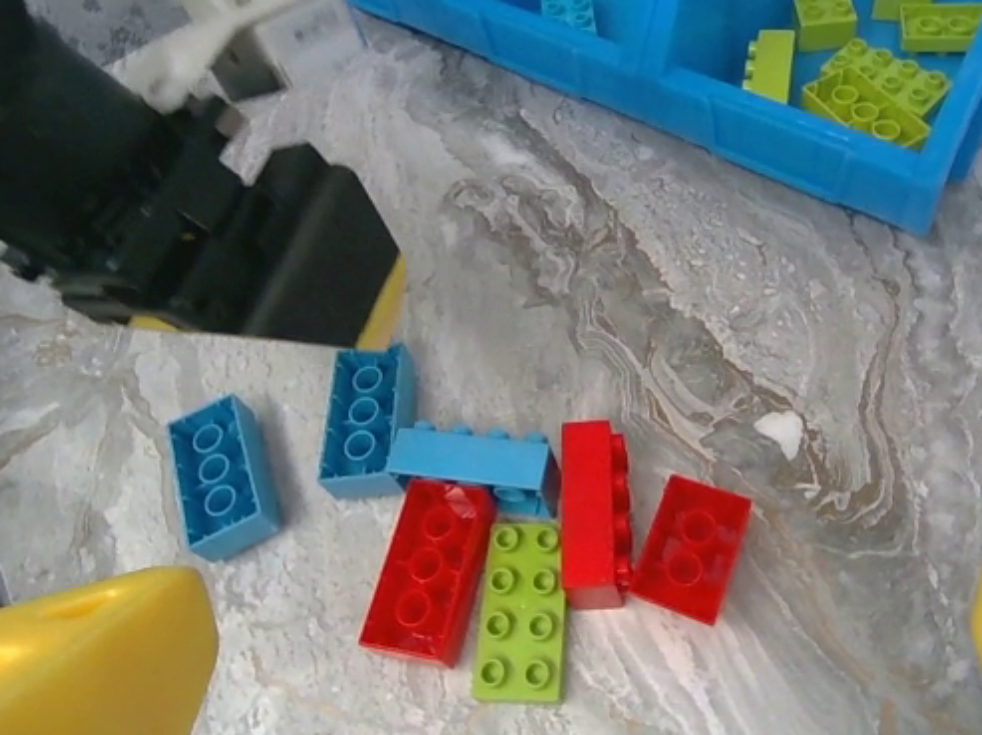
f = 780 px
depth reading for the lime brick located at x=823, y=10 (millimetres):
446
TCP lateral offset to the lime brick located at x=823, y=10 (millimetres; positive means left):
-138
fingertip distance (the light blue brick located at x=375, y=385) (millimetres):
262
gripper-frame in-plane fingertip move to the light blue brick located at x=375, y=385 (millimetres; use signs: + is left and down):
[91, 106]
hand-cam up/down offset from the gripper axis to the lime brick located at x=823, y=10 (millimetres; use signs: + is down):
-33
